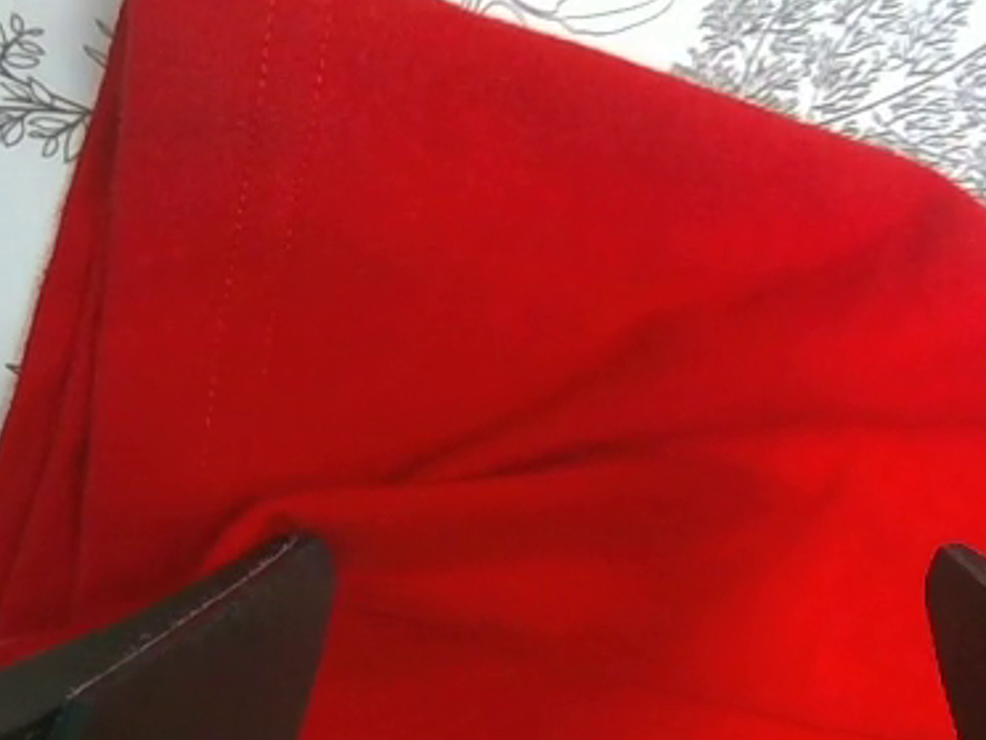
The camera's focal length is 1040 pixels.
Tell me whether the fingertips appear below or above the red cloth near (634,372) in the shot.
Below.
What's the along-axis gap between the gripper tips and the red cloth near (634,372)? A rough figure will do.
0.03 metres.
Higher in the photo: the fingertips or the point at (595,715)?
The fingertips.
